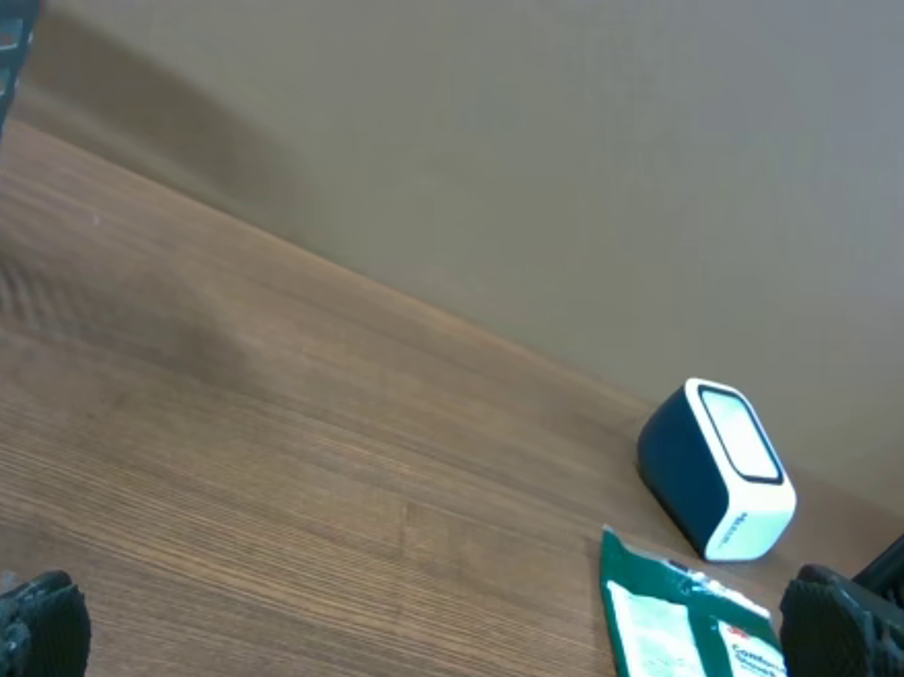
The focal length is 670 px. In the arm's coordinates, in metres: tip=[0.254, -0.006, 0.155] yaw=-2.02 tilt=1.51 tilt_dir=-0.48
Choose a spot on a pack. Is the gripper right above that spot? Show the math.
Pack: at (684, 649)
Going straight down, the gripper lands: below the picture
Offset right in the picture ≈ 0.234 m
Offset up in the picture ≈ 0.178 m
Picture right, in the arm's axes = (cos(yaw), sin(yaw)) = (cos(-2.02), sin(-2.02)) = (-0.434, -0.901)
Picture up, in the arm's axes = (-sin(yaw), cos(yaw)) = (0.901, -0.434)
Move = offset right × picture right + offset up × picture up = 0.234 × (-0.434, -0.901) + 0.178 × (0.901, -0.434) = (0.059, -0.288) m
Target = tip + move = (0.254, -0.006) + (0.059, -0.288) = (0.313, -0.294) m
Length of the move = √(0.059² + (-0.288)²) = 0.294 m
Lined up (within 0.02 m)? 0.294 ≥ 0.02, so no
